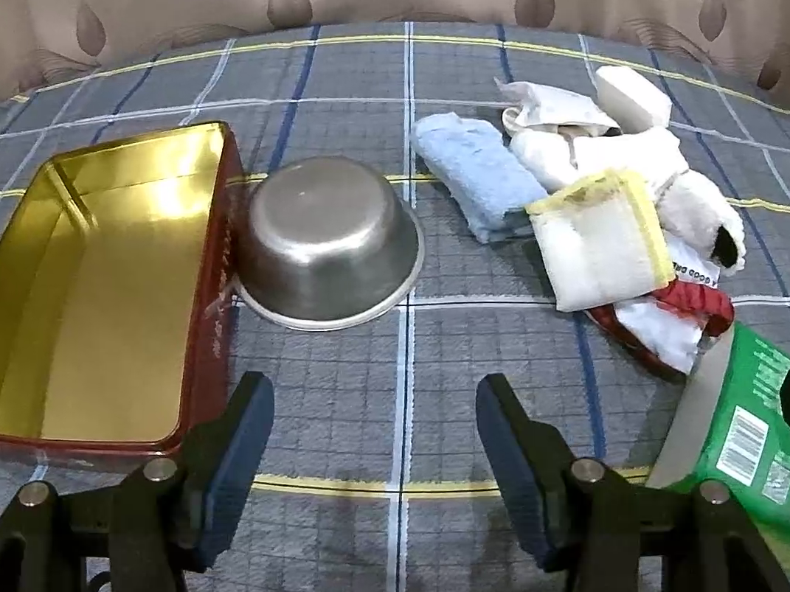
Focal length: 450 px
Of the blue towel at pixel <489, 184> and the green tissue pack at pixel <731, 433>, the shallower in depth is the green tissue pack.
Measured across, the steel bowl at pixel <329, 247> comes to 0.115 meters.
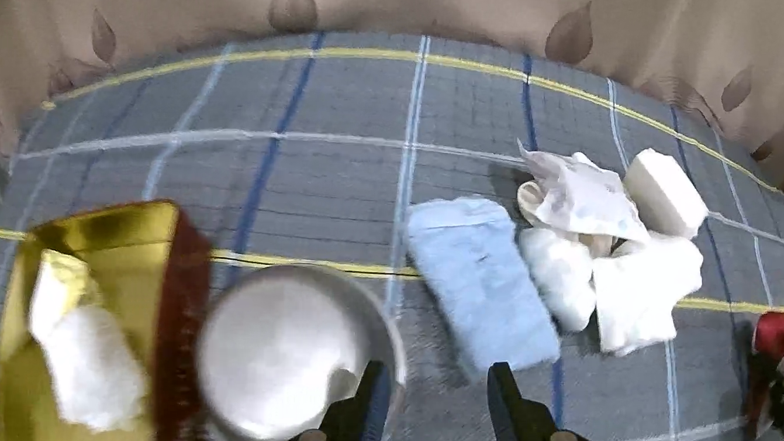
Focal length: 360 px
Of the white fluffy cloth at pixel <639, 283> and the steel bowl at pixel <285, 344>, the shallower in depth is the steel bowl.
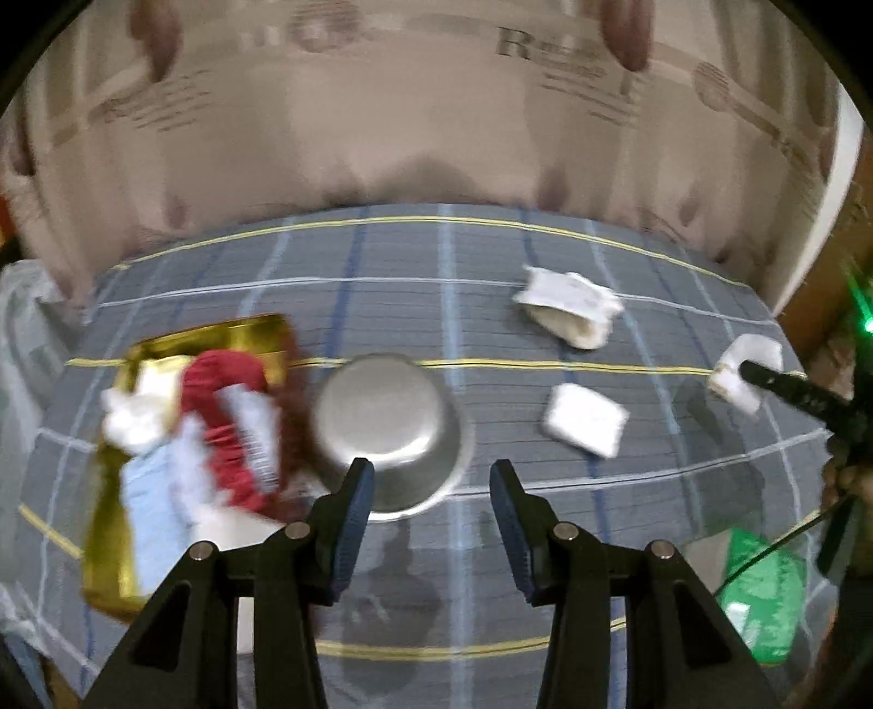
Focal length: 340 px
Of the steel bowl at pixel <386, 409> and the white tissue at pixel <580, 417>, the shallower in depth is the steel bowl.
